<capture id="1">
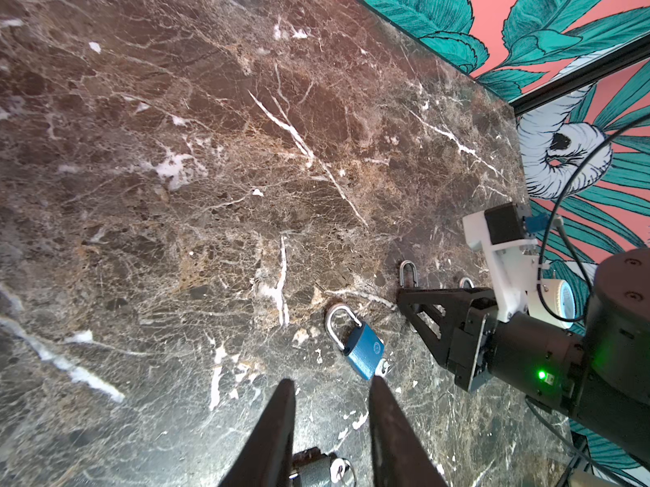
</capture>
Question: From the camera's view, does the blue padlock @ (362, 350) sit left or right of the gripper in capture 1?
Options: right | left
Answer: right

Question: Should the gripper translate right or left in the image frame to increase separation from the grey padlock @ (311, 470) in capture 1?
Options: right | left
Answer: right

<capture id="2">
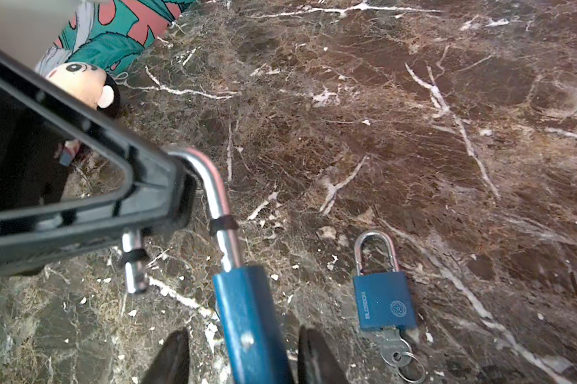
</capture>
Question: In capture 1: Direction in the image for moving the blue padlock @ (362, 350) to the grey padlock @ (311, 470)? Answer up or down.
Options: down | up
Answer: down

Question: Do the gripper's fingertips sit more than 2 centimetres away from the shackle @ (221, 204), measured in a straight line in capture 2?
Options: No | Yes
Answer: Yes

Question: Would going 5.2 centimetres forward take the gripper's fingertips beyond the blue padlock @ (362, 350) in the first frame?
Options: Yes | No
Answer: No

